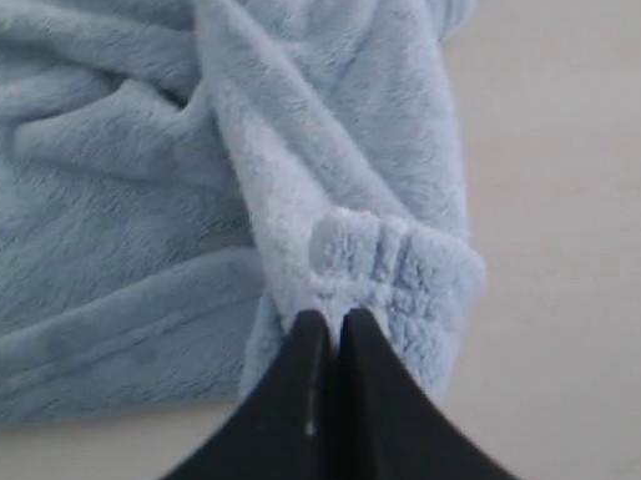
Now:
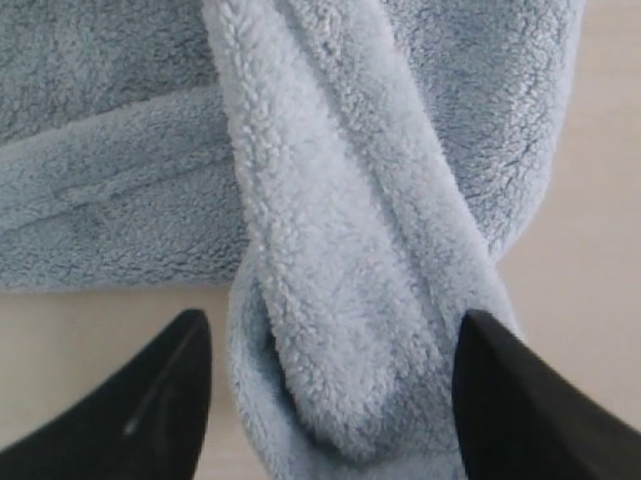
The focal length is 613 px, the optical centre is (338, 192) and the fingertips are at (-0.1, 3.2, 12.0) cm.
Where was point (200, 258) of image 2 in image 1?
[230, 371]
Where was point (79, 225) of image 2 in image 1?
[139, 355]
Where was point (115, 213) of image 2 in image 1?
[165, 344]
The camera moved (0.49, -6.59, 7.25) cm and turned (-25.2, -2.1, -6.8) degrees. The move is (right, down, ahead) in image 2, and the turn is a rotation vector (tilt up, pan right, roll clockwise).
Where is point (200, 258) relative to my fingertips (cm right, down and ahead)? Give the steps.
In image 1: (230, 371)
Lens distortion: small
With the camera's turn undone = (230, 371) rotated by (25.2, 2.1, 6.8) degrees = (252, 84)
Shift in y = 84 − 258 = -174 px
Pixels from centre = 84 − 192 = -108 px
Depth = (focal length × move down − pixels from centre × move ahead) / shift = (613 × (-6.59) − (-108) × 7.25) / (-174) = (-4039.67 − (-783)) / (-174) = -3256.67 / (-174) = 18.7 cm
Right of the camera = (x − centre x) × depth / focal length = (200 − 338) × 18.7 / 613 = -4.2 cm
Down from the camera = (y − centre y) × depth / focal length = (258 − 192) × 18.7 / 613 = 2.0 cm
Offset = (right, down, depth) − fingertips = (-4.2, 2.0, 18.7) − (-0.1, 3.2, 12.0) = (-4.1, -1.2, 6.7) cm
Between the fingers? no
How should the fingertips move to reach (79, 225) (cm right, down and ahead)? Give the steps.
In image 1: (139, 355)
Lens distortion: small
With the camera's turn undone = (139, 355) rotated by (25.2, 2.1, 6.8) degrees = (164, 58)
Shift in y = 58 − 225 = -167 px
Pixels from centre = 58 − 192 = -134 px
Depth = (focal length × move down − pixels from centre × move ahead) / shift = (613 × (-6.59) − (-134) × 7.25) / (-167) = (-4039.67 − (-971.5)) / (-167) = -3068.17 / (-167) = 18.4 cm
Right of the camera = (x − centre x) × depth / focal length = (79 − 338) × 18.4 / 613 = -7.8 cm
Down from the camera = (y − centre y) × depth / focal length = (225 − 192) × 18.4 / 613 = 1.0 cm
Offset = (right, down, depth) − fingertips = (-7.8, 1.0, 18.4) − (-0.1, 3.2, 12.0) = (-7.7, -2.2, 6.4) cm
Between the fingers? no
